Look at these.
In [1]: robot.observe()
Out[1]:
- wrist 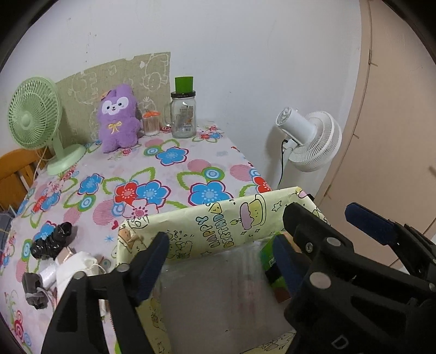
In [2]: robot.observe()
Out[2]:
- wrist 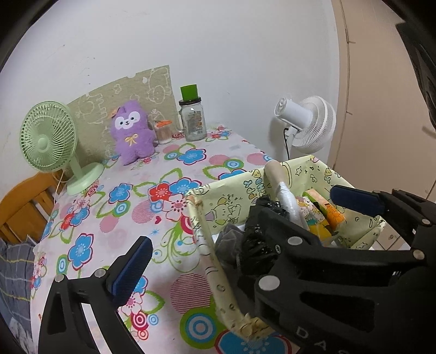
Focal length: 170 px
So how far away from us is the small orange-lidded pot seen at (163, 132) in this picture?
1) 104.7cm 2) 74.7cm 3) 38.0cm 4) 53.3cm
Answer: 4
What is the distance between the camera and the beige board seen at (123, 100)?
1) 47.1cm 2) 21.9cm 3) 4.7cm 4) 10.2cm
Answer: 1
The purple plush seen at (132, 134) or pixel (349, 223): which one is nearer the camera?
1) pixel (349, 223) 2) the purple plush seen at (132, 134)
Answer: 1
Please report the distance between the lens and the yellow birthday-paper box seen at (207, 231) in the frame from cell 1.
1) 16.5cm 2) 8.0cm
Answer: 1
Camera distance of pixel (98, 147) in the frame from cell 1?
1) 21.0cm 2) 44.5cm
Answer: 2
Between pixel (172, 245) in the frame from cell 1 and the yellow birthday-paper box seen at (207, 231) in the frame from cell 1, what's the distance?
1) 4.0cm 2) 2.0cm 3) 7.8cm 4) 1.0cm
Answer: 1
